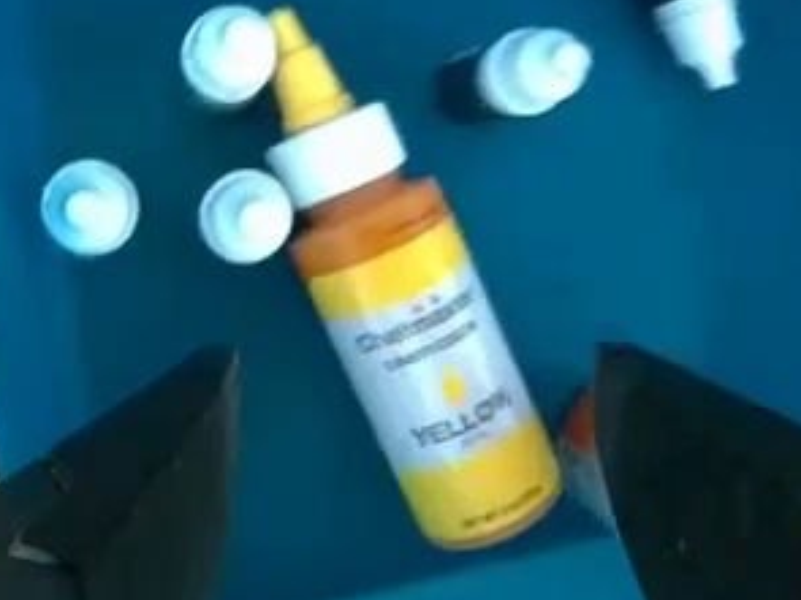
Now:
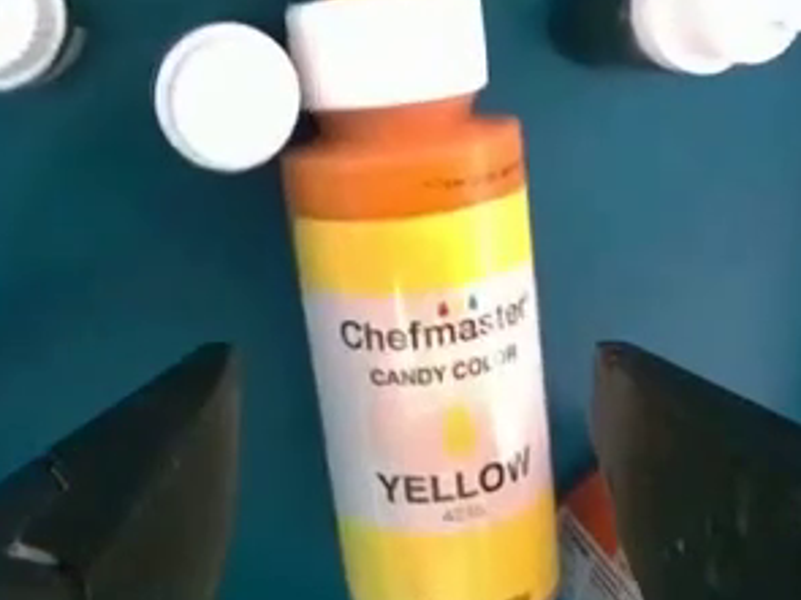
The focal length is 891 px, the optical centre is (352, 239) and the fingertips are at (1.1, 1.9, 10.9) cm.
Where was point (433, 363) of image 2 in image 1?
[421, 345]
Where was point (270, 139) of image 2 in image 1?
[278, 234]
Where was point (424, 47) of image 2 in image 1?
[359, 148]
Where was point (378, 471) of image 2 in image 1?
[409, 428]
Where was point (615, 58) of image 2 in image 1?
[485, 117]
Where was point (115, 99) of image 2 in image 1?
[169, 237]
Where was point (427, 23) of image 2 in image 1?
[356, 133]
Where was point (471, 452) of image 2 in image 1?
[465, 397]
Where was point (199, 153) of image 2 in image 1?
[237, 255]
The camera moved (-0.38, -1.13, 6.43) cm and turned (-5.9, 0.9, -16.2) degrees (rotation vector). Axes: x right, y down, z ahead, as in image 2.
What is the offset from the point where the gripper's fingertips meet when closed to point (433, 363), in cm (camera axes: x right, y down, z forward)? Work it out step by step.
In image 1: (421, 345)
Lens distortion: small
Corrected for the turn = (421, 345) rotated by (5.9, -0.9, 16.2) degrees = (387, 267)
Shift in y = 267 − 363 = -96 px
Pixels from centre = 267 − 239 = 28 px
Depth = (focal length × move down − pixels from centre × move ahead) ÷ shift = (891 × (-1.13) − 28 × 6.43) ÷ (-96) = (-1006.83 − 180.04) ÷ (-96) = -1186.87 ÷ (-96) = 12.4 cm
Right of the camera = (x − centre x) × depth ÷ focal length = (433 − 352) × 12.4 ÷ 891 = 1.1 cm
Down from the camera = (y − centre y) × depth ÷ focal length = (363 − 239) × 12.4 ÷ 891 = 1.7 cm
Offset = (right, down, depth) − fingertips = (1.1, 1.7, 12.4) − (1.1, 1.9, 10.9) = (0.0, -0.2, 1.5) cm
Would the fingertips close on that exact spot? maybe
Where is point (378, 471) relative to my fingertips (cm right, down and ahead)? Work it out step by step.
In image 1: (409, 428)
Lens distortion: small
Corrected for the turn = (409, 428) rotated by (5.9, -0.9, 16.2) degrees = (353, 341)
Shift in y = 341 − 471 = -130 px
Pixels from centre = 341 − 239 = 102 px
Depth = (focal length × move down − pixels from centre × move ahead) ÷ shift = (891 × (-1.13) − 102 × 6.43) ÷ (-130) = (-1006.83 − 655.86) ÷ (-130) = -1662.69 ÷ (-130) = 12.8 cm
Right of the camera = (x − centre x) × depth ÷ focal length = (378 − 352) × 12.8 ÷ 891 = 0.4 cm
Down from the camera = (y − centre y) × depth ÷ focal length = (471 − 239) × 12.8 ÷ 891 = 3.3 cm
Offset = (right, down, depth) − fingertips = (0.4, 3.3, 12.8) − (1.1, 1.9, 10.9) = (-0.7, 1.4, 1.9) cm
Would the fingertips close on that exact spot? no
